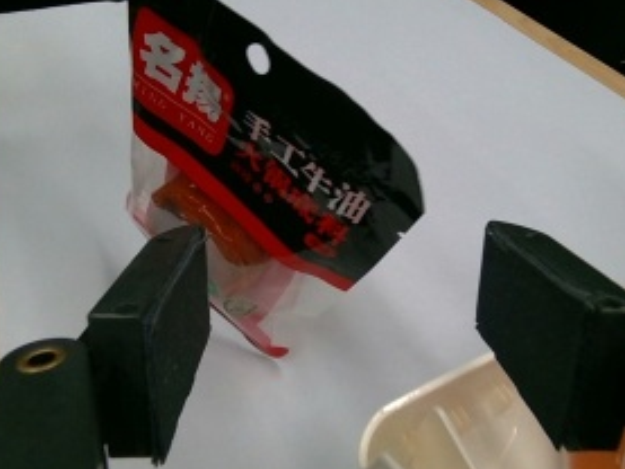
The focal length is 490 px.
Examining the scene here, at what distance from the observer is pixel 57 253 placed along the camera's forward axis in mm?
274

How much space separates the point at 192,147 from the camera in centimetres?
14.7

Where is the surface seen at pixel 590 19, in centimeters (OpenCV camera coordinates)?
(82.4, -64.0, 144.7)

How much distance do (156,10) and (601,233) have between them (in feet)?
1.000

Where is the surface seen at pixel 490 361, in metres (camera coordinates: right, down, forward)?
(0.070, 0.050, 0.194)

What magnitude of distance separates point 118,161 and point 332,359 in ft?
0.653

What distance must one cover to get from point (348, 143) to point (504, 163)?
0.887 ft

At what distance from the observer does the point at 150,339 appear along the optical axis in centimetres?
6.7

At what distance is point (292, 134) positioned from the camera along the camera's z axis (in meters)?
0.130

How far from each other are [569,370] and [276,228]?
0.093 metres

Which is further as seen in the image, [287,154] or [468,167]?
[468,167]

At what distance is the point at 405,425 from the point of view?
0.182m

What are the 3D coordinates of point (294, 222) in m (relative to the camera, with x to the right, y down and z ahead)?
(-0.005, -0.004, 0.145)

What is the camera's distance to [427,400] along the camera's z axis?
18.4 cm

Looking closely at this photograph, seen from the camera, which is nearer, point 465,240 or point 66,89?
point 465,240

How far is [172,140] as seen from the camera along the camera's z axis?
14.9cm

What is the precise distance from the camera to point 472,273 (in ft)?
0.948

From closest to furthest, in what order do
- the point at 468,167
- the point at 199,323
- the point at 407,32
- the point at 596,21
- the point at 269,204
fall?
the point at 199,323 → the point at 269,204 → the point at 468,167 → the point at 407,32 → the point at 596,21

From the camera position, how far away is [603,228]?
0.323 m

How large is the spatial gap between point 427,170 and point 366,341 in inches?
5.86

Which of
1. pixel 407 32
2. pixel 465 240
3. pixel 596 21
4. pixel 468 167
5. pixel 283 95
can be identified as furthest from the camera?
pixel 596 21

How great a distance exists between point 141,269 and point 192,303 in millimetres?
11
